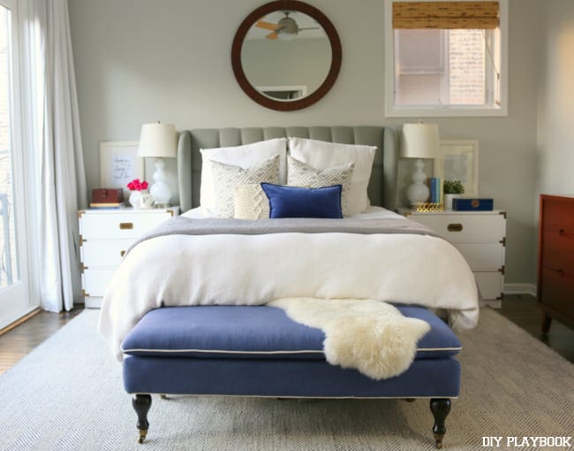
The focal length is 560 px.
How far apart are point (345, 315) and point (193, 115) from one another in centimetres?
283

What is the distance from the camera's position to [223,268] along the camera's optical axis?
94.7 inches

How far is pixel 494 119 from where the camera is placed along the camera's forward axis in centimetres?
448

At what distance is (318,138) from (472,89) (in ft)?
4.42

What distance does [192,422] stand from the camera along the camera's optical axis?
2309 mm

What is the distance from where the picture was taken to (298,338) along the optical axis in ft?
6.57

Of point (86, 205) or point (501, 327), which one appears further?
point (86, 205)

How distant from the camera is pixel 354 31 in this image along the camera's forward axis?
14.5 feet

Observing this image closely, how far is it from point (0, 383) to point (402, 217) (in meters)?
2.34

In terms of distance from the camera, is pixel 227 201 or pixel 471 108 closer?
pixel 227 201

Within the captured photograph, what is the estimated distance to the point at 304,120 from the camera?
449 cm

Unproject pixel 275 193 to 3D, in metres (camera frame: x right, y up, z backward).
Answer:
(-0.07, 0.20, -3.46)

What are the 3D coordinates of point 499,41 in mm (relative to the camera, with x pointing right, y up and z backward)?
(1685, 1461, -4430)

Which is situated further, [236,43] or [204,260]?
[236,43]

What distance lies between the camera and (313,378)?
2.03 m

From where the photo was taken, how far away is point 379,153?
4.39 m

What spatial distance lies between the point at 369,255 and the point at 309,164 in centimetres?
161

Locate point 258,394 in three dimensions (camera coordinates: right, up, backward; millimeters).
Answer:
(-106, -623, -2057)

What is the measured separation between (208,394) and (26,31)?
10.3 feet

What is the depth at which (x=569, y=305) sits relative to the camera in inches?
124

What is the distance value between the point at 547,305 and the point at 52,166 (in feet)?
11.3

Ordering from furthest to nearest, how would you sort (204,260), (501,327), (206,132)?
(206,132), (501,327), (204,260)

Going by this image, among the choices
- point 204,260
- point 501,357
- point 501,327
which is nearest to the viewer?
point 204,260
